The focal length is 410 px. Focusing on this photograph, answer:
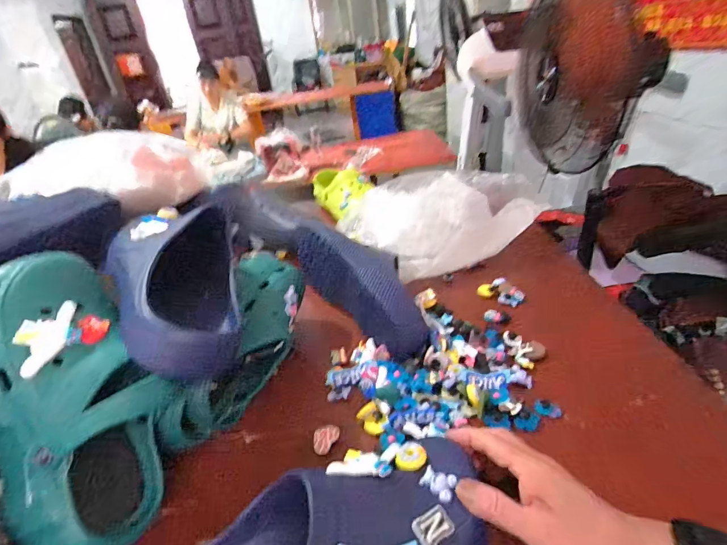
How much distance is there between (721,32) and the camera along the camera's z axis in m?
1.217

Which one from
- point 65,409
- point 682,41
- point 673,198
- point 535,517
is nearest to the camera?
point 535,517

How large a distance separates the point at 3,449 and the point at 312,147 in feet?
7.680

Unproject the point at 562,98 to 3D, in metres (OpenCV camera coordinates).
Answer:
(0.477, -0.418, 0.971)

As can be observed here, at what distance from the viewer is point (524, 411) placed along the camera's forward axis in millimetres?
405

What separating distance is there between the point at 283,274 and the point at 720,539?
1.475 ft

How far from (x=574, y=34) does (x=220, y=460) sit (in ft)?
3.609

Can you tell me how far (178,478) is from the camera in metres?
0.397

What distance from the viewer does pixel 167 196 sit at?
2.021 feet

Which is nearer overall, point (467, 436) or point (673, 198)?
point (467, 436)

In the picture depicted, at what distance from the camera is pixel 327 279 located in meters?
0.591

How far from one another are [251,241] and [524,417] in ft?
1.893

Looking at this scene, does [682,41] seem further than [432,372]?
Yes

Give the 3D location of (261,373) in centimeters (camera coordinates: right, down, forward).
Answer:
(-11.5, 11.3, 45.5)

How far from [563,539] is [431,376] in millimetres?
200

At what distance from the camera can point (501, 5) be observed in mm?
2009

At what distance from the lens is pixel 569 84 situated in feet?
3.121

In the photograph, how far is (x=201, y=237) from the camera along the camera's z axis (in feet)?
1.372

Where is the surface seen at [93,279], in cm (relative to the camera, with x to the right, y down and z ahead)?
(-24.8, 0.6, 37.1)

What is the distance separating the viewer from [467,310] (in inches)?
22.30

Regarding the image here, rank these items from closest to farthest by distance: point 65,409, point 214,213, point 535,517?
point 535,517 → point 65,409 → point 214,213

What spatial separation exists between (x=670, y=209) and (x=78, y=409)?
53.17 inches
